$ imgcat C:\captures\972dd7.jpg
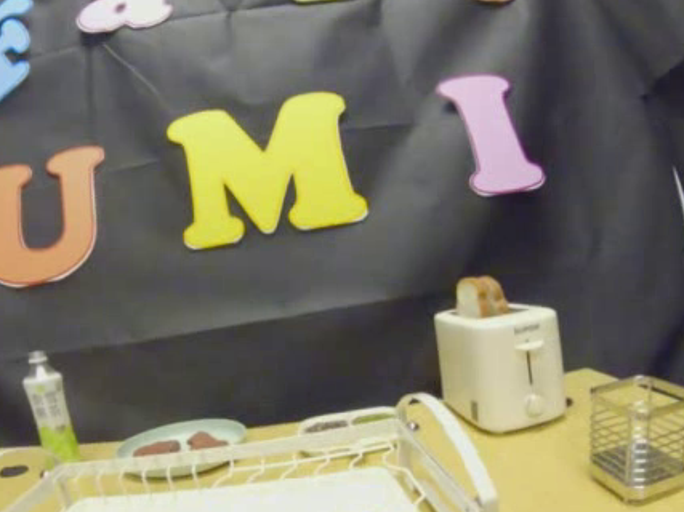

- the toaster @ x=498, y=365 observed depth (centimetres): 60.8
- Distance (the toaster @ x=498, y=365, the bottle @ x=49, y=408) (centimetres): 62.8
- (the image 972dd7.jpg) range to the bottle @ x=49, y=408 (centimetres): 62.8
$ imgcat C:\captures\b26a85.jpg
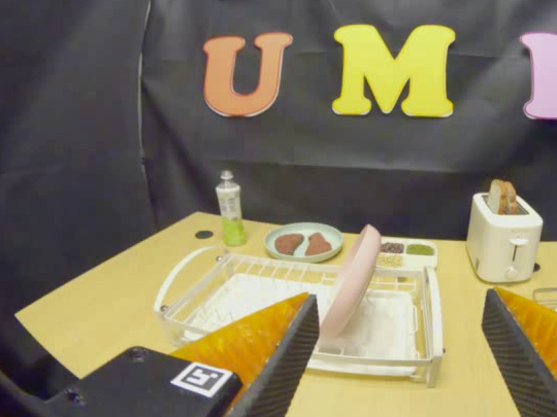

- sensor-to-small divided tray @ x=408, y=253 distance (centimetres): 73.9
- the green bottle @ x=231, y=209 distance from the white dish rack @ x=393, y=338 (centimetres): 53.9
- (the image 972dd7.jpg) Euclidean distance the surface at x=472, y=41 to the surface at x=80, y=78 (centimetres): 86.4
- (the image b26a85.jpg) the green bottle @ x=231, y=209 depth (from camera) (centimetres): 86.3
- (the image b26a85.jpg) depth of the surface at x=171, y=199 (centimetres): 126.0
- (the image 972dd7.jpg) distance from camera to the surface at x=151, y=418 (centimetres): 87.3
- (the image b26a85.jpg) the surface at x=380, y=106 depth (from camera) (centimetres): 86.5
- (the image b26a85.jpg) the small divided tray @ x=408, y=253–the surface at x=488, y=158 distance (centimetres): 39.4
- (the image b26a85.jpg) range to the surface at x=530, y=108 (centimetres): 67.8
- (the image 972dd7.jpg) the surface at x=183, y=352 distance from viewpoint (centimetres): 90.1
